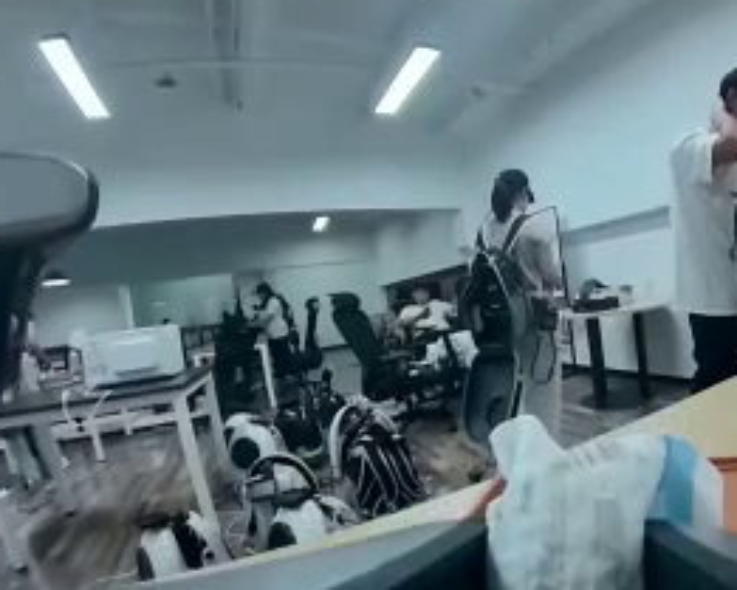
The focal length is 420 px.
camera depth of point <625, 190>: 2.99 m
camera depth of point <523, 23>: 3.23 m
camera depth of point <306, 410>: 2.96 m
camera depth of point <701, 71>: 2.09 m
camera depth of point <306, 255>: 6.15 m
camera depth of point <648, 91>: 2.57 m
